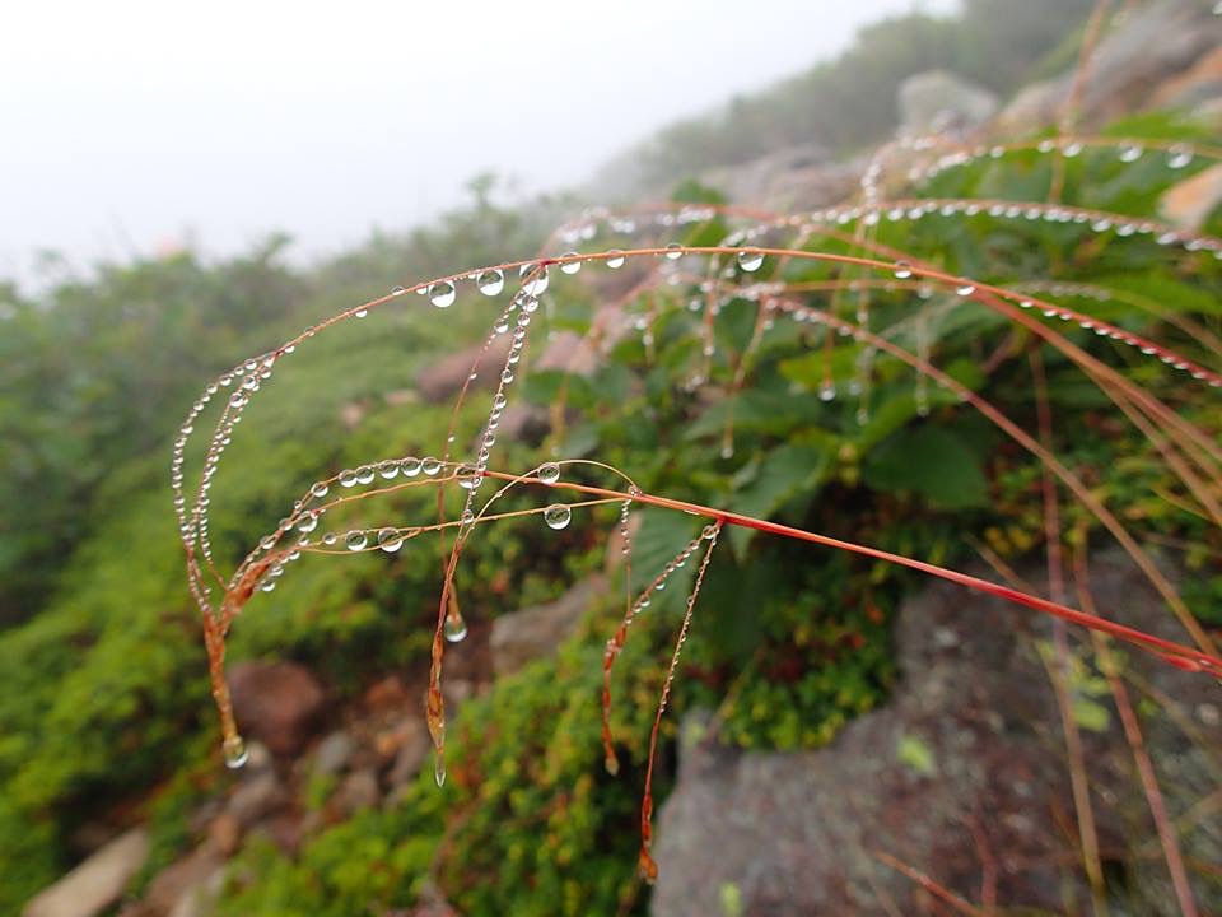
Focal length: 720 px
### Where along the depth axis is the spot at pixel <1088, 762>, counting from the camera? I need it in cm.
56.9 cm

### i need the depth for the rock near <540, 627>
I need it in cm.
105.6 cm

### Distance of the spot at pixel <41, 646> from the lens? I need it in cm.
137.2 cm

### How far is the reddish rock near <276, 703> from me, looking through this camera? I need it in cm.
120.5 cm

